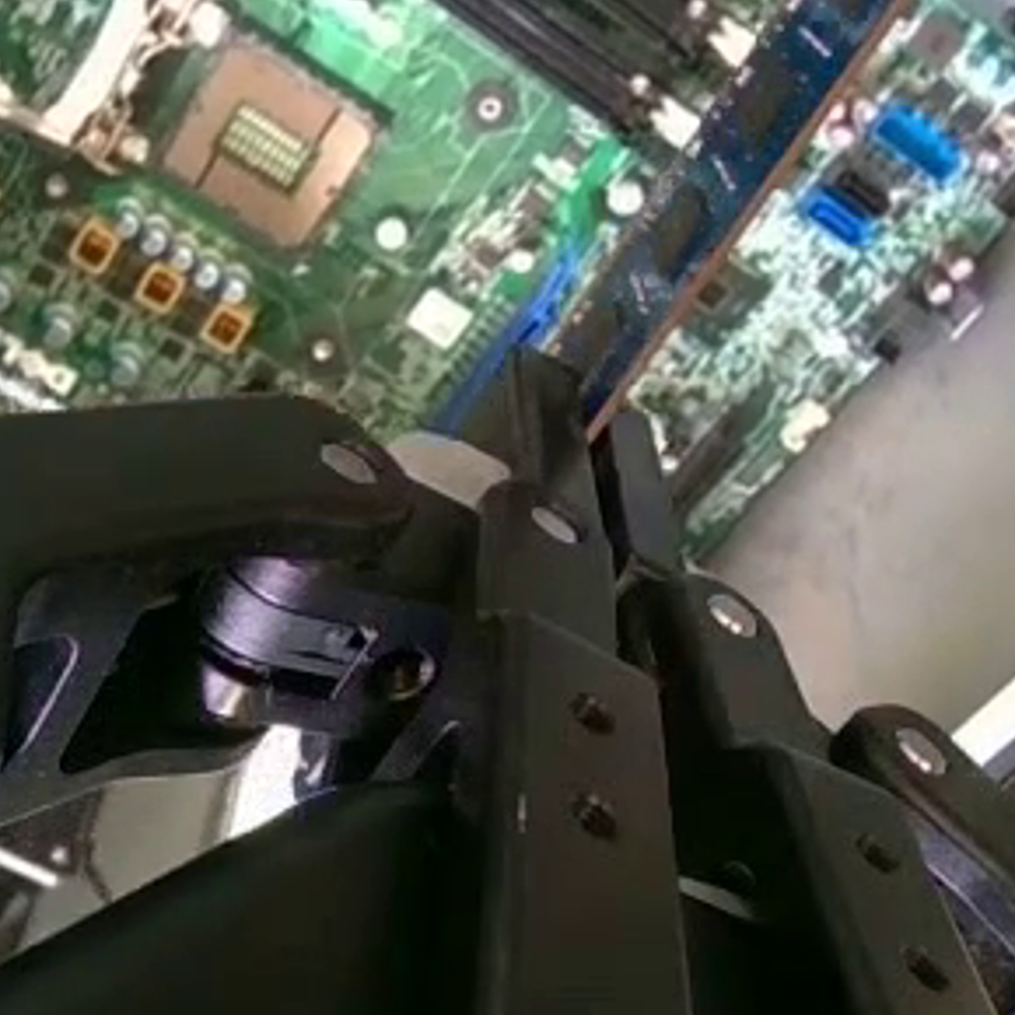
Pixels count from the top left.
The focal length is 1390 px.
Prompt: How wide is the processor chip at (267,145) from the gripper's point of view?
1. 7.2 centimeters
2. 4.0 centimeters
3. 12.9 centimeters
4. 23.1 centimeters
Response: 2.

